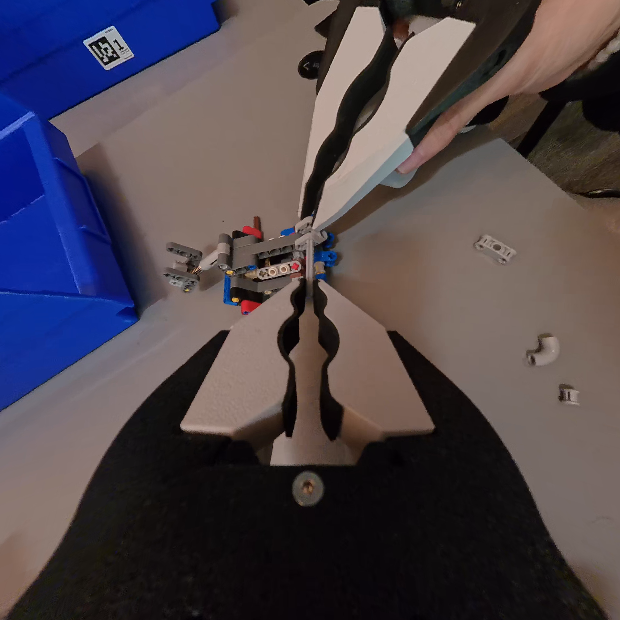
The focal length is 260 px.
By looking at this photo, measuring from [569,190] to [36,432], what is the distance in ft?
4.80

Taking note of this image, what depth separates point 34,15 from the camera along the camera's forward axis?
264 mm

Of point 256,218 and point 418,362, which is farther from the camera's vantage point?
point 256,218

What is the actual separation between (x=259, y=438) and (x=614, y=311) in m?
0.22

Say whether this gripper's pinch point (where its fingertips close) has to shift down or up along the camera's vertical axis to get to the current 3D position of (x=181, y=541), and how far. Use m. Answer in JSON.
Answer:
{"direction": "down", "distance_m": 0.053}

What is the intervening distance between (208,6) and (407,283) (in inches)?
16.17

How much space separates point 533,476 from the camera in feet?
0.47

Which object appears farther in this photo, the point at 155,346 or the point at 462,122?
the point at 155,346

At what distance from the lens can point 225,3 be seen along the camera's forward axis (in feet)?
1.14

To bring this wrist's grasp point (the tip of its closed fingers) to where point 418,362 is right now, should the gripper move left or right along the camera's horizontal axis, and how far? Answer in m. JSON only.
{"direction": "right", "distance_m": 0.035}

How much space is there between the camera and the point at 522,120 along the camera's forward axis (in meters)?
1.02

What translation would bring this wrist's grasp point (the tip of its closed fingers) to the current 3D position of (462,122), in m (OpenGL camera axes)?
(0.076, 0.078, 0.024)

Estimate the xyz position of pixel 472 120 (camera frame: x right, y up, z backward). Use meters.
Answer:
(0.112, 0.130, -0.179)

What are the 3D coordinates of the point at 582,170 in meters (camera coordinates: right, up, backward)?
(0.990, 0.508, -0.947)

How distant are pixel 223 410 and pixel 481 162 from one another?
0.783 ft

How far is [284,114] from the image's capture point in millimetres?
240

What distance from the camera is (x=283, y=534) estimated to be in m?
0.04

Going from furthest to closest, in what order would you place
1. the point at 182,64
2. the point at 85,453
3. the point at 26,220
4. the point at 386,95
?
the point at 182,64
the point at 26,220
the point at 85,453
the point at 386,95

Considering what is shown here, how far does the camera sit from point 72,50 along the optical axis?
11.70 inches

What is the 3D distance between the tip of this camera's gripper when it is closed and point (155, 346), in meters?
0.14

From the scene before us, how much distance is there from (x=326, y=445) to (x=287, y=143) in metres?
0.24

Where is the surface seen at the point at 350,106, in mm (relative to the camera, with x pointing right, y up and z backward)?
(21, 108, -138)

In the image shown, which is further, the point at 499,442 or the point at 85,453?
the point at 85,453

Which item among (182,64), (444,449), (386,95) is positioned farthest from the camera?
(182,64)

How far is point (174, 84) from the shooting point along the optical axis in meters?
0.32

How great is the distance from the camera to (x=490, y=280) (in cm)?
17.2

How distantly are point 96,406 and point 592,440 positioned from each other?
0.32 metres
